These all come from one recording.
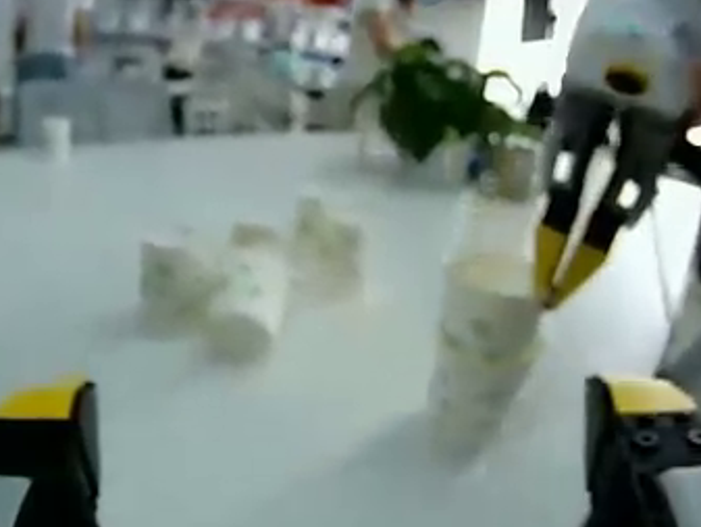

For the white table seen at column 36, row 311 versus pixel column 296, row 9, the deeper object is pixel column 296, row 9.
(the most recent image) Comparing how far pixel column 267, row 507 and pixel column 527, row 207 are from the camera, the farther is pixel column 527, row 207.
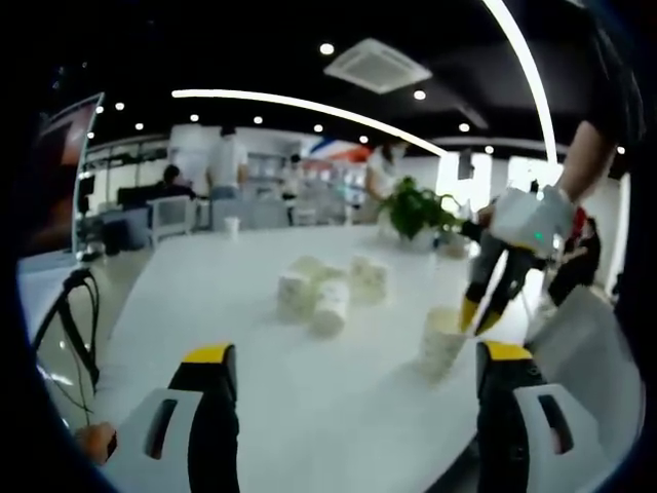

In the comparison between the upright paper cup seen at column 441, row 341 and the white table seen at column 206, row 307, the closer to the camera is the upright paper cup.
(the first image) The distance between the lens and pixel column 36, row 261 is 42.3 cm.
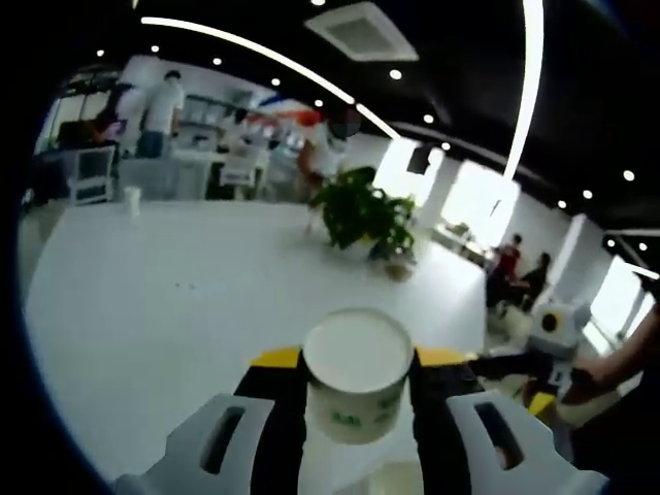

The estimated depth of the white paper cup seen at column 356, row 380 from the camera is 8.3 cm.
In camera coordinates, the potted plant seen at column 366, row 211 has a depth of 66.8 cm.
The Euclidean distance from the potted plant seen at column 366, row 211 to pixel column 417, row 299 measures 33.9 cm.
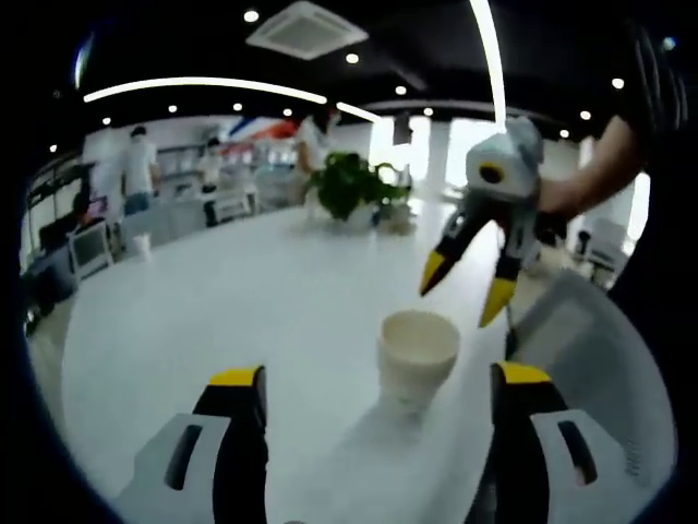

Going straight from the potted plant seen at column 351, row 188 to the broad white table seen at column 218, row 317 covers 59.1 cm.
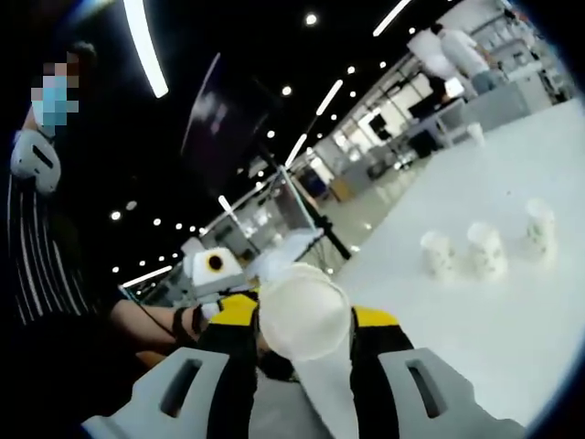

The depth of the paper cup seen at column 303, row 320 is 9.4 cm.
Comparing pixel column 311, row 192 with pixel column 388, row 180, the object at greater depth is pixel column 311, row 192.
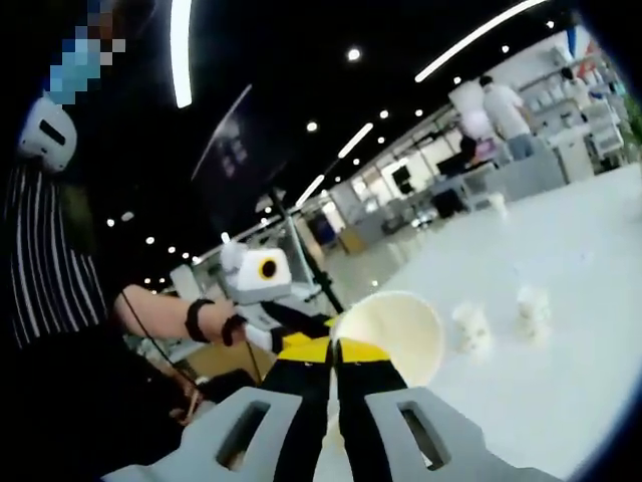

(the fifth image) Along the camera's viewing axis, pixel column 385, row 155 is 474.8 cm out.
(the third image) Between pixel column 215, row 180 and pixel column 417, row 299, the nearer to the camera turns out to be pixel column 417, row 299.
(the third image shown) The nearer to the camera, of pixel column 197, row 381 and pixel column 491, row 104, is pixel column 197, row 381.
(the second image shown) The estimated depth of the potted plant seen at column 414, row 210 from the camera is 85.5 cm.
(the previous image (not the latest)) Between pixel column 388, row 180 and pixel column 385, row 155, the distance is 76.1 cm.
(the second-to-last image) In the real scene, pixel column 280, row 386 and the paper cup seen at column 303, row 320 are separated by 31.1 cm, point to point.
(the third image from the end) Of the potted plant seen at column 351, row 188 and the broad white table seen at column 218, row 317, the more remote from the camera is the potted plant.
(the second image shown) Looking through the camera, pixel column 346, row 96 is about 332.6 cm away.
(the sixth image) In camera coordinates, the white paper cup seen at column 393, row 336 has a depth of 11.7 cm.
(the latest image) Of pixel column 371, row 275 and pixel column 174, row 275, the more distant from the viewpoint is pixel column 174, row 275.
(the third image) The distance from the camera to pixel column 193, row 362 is 23.3 cm.
